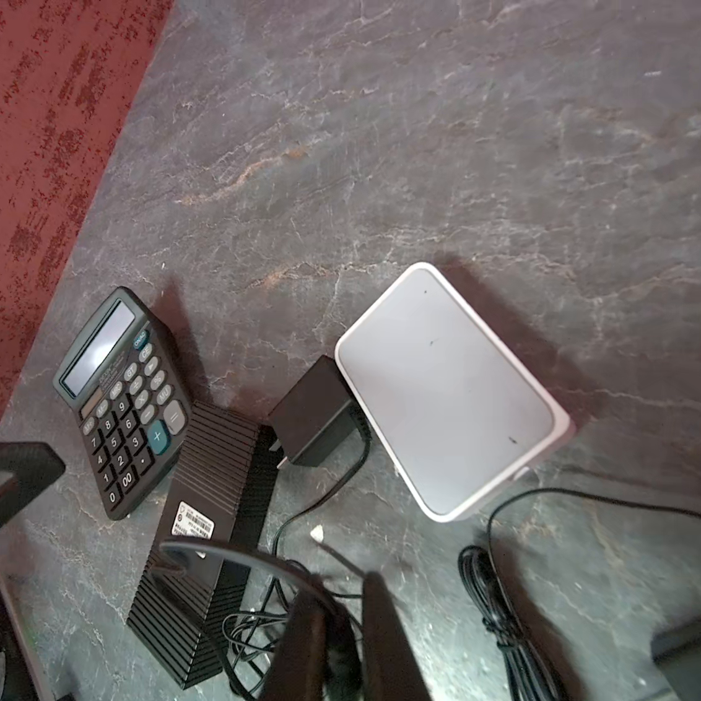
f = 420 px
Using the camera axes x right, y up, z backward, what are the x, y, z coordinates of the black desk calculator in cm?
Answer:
[-18.0, -1.7, -34.6]
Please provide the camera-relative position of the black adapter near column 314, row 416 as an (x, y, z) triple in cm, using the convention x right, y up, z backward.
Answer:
[-1.3, -2.8, -22.4]
